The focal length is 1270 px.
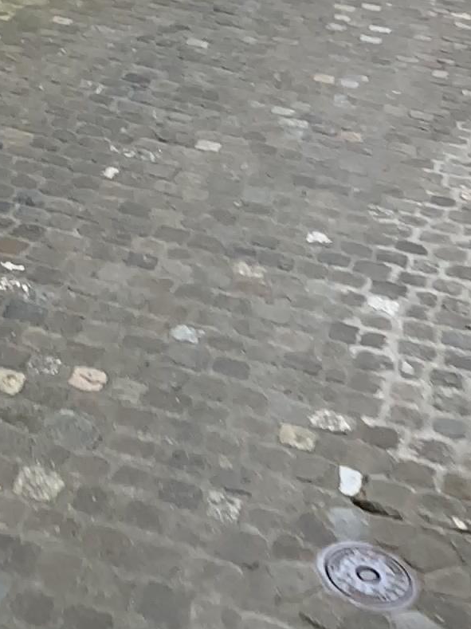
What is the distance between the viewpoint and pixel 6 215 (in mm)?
3437

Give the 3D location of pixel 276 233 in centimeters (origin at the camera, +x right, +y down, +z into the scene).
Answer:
(11, -23, 362)

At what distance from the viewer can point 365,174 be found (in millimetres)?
4120

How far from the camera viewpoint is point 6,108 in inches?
163

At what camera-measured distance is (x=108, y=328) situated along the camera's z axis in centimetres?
301

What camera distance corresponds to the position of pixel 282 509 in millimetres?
2524

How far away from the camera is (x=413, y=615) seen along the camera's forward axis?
7.59 feet

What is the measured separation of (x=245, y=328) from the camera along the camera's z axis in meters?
3.12

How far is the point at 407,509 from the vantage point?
259 cm

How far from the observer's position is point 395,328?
3.23m
